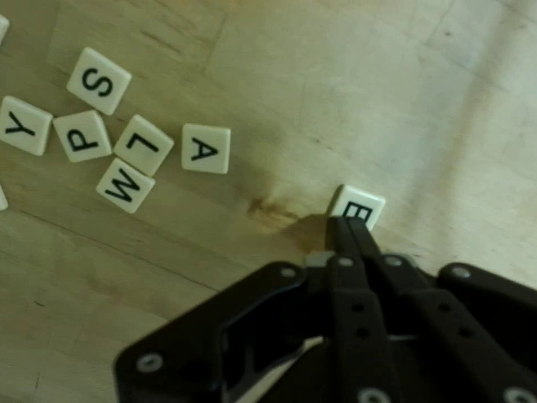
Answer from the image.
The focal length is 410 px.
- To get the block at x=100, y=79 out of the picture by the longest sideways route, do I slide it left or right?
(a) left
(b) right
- (b)
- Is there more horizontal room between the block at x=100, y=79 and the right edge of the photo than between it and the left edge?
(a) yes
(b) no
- (a)
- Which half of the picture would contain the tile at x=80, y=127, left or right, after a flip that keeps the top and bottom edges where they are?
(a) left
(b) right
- (b)
